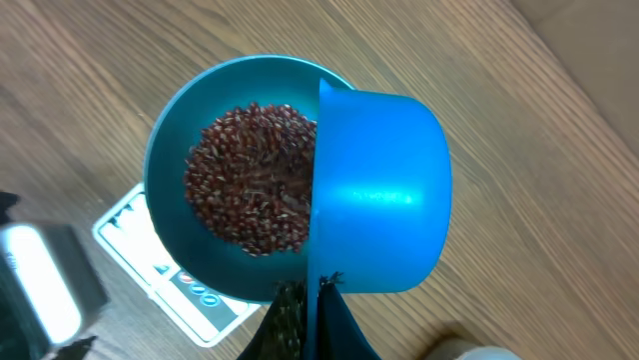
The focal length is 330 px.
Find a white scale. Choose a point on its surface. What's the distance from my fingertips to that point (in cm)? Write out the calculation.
Where the fingertips would meet: pixel (316, 297), depth ≈ 9.5 cm
White scale: pixel (207, 314), depth ≈ 29.2 cm
Forward = object depth - fingertip depth = 29.2 - 9.5 = 19.7 cm
Right of the fingertips ≈ -9.9 cm
Down from the fingertips ≈ 8.8 cm
Straight-line distance = √(forward² + right² + down²) = √(19.7² + (-9.9)² + 8.8²) = 23.7 cm
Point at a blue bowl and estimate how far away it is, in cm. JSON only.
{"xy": [267, 79], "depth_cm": 24.4}
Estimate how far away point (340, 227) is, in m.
0.097
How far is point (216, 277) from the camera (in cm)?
22.2
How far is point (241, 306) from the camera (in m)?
0.293
